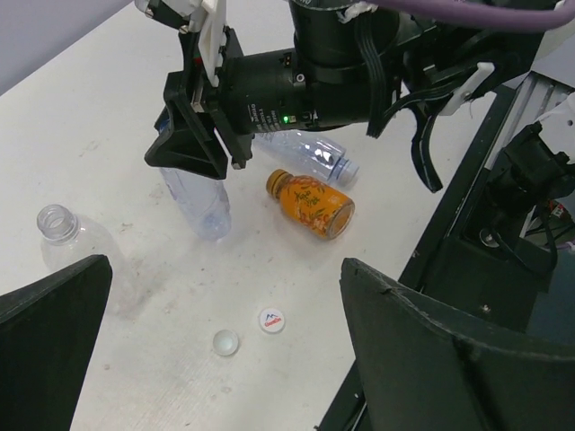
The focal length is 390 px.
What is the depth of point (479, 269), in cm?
52.4
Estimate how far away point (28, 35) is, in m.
0.657
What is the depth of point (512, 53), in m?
0.230
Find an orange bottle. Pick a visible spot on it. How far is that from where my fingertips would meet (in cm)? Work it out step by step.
Where the fingertips would meet: pixel (224, 264), depth ≈ 14.9 cm
Orange bottle: pixel (312, 202), depth ≈ 50.1 cm
Ahead = object depth - fingertip depth = 50.1 - 14.9 = 35.2 cm
Right of the fingertips ≈ 10.1 cm
Down from the fingertips ≈ -4.0 cm
Straight-line distance = √(ahead² + right² + down²) = √(35.2² + 10.1² + (-4.0)²) = 36.8 cm
